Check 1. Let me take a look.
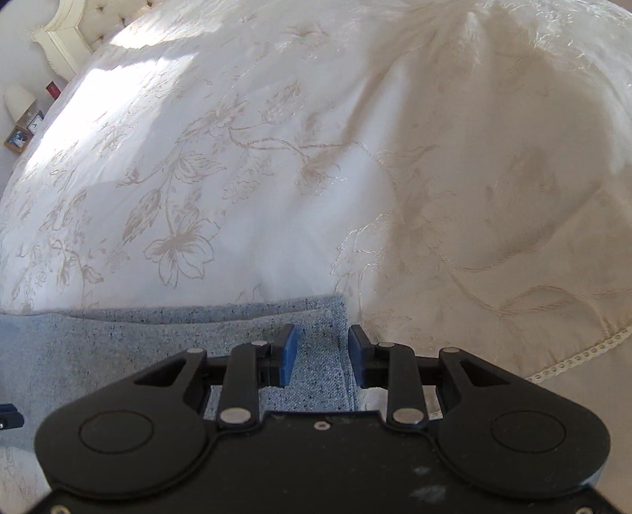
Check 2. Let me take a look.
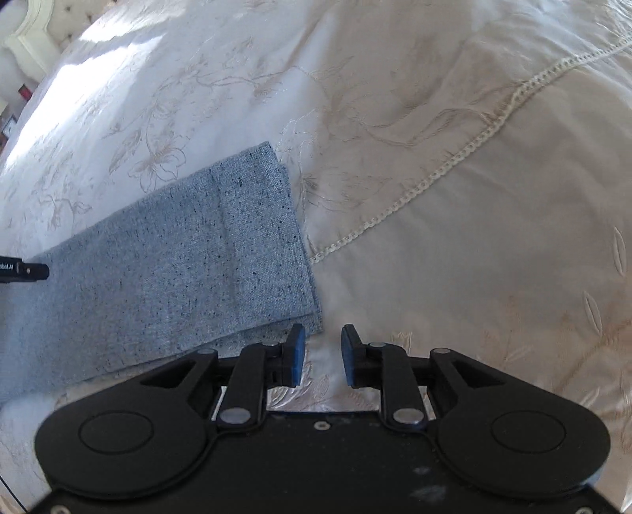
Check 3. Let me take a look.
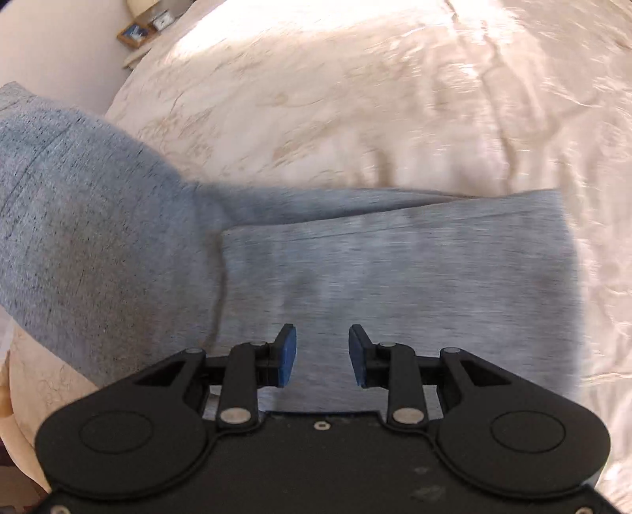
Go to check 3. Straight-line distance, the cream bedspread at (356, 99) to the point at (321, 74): 0.079 m.
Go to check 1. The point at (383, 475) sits 0.042 m from the camera.
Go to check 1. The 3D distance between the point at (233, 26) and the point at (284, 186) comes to 0.532 m.
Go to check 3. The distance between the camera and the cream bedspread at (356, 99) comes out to 0.267 m.
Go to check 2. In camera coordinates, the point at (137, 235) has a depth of 0.190 m.
